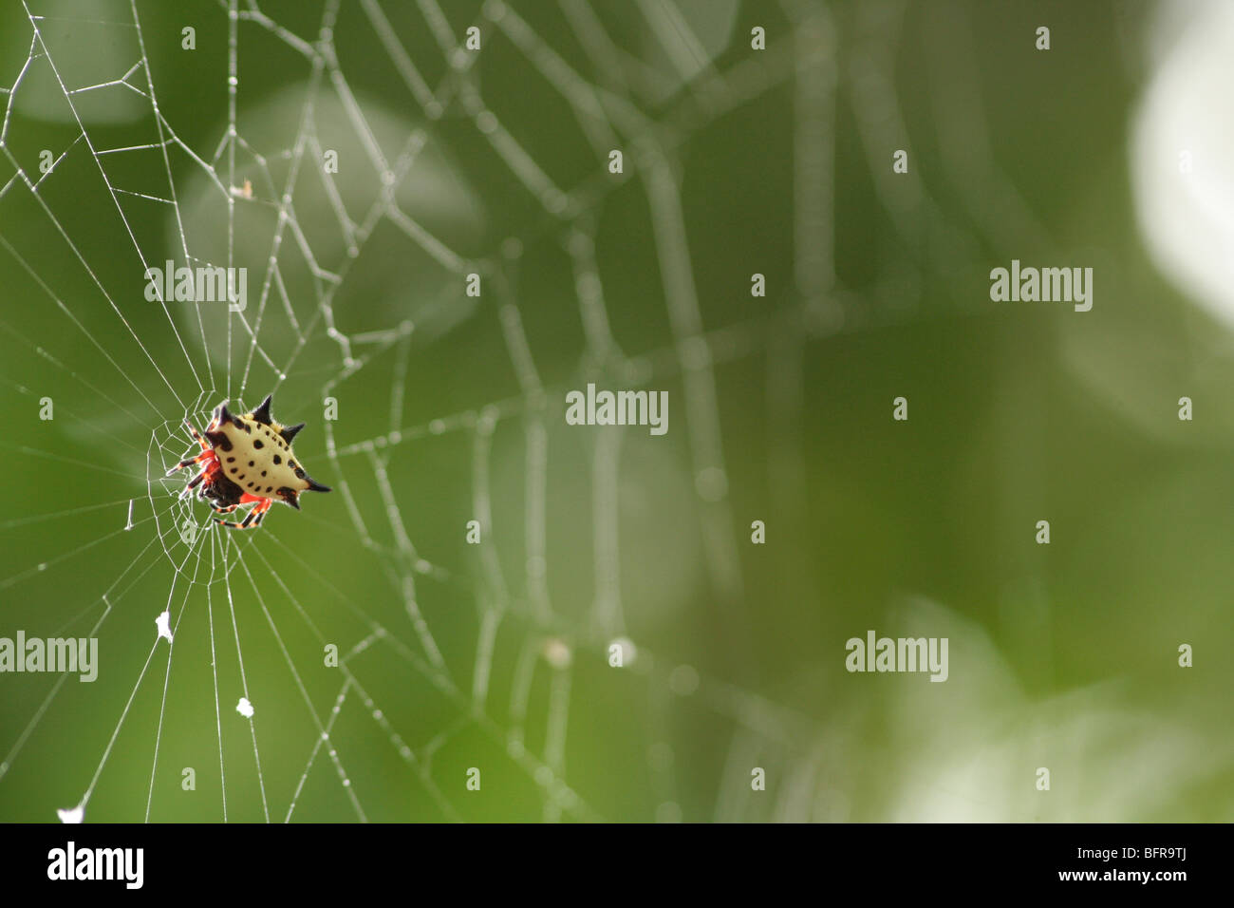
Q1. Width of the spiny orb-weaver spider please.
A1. 0.4 inches

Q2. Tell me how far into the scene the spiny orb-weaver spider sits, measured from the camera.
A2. 3.2 inches

